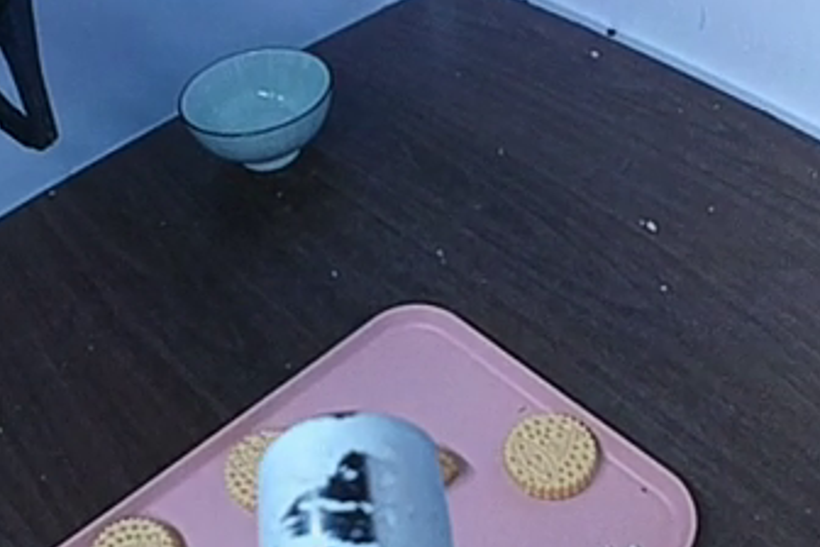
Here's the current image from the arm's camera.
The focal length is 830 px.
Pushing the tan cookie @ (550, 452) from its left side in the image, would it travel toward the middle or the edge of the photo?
the edge
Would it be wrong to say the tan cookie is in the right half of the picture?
no
